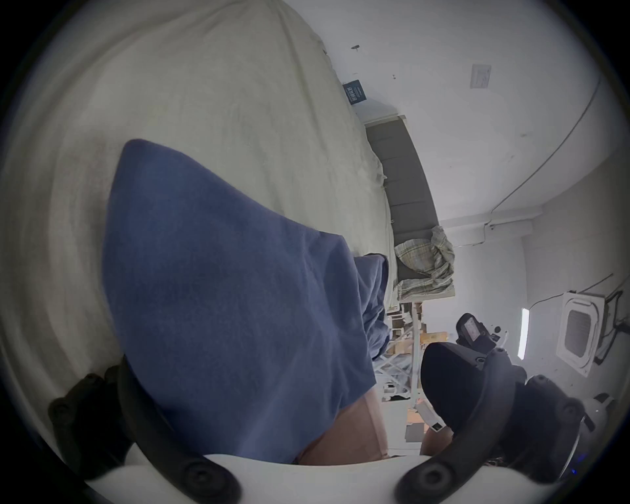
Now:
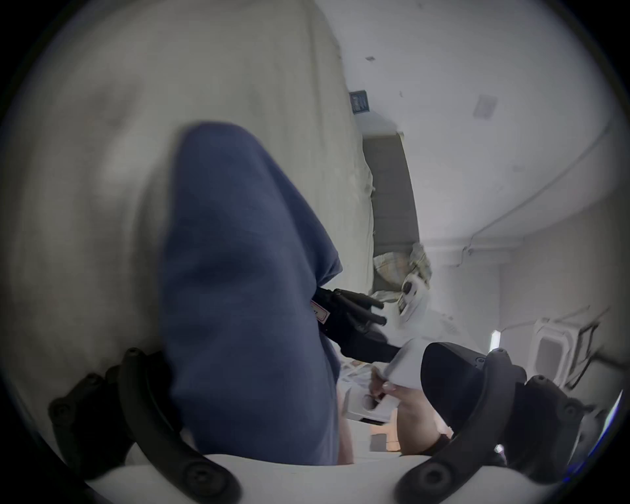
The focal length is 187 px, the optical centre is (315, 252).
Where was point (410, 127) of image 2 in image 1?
[411, 109]
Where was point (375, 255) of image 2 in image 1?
[396, 244]
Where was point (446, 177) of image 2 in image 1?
[456, 153]
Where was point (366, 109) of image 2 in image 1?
[363, 98]
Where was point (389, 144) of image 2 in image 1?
[392, 130]
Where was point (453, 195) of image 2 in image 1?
[466, 171]
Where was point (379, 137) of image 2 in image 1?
[382, 124]
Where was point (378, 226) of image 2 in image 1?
[395, 214]
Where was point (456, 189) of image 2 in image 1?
[468, 164]
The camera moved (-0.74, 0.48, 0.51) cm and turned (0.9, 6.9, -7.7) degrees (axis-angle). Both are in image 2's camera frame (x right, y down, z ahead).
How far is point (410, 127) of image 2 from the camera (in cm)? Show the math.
Same point in image 1: (411, 109)
Lens distortion: too large to triangulate
Depth ≈ 103.9 cm
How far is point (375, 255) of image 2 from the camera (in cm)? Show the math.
Same point in image 1: (396, 244)
Lens distortion: small
Without the rotation = (396, 244) rotated by (-0.9, -6.9, 7.7) degrees = (371, 256)
Shift in x = 371 − 375 = -4 px, too small to triangulate
Depth ≈ 94.5 cm
